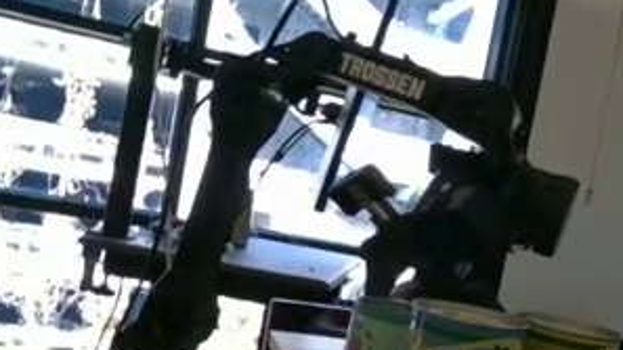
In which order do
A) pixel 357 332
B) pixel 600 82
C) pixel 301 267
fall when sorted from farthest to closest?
pixel 600 82
pixel 301 267
pixel 357 332

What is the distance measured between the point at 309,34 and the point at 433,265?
27.8cm

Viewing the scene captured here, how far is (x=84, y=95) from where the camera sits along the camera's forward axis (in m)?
2.717

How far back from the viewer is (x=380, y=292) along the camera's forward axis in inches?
21.88

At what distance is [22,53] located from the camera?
2711mm

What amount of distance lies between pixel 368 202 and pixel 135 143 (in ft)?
2.734

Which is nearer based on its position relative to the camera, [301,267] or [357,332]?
[357,332]

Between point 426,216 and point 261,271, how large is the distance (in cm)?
62.5

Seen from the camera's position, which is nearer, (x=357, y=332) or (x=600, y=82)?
(x=357, y=332)

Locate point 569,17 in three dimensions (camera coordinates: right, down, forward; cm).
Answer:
(99.1, -60.1, 257.8)

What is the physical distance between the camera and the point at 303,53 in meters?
0.707

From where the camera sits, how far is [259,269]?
1.167 meters

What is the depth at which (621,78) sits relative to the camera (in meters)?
2.573

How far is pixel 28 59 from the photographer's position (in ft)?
8.897

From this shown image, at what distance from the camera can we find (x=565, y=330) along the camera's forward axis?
1.211 feet

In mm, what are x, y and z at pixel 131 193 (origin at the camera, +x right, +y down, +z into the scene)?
(-340, 41, 1360)

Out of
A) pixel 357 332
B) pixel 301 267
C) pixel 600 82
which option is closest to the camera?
pixel 357 332

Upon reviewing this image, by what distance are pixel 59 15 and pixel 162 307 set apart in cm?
225.8

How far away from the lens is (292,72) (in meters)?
0.712

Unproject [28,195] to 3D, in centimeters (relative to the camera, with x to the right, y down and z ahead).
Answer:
(-105.1, 9.0, 270.5)

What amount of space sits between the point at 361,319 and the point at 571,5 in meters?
2.465

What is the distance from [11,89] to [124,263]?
172.7 centimetres
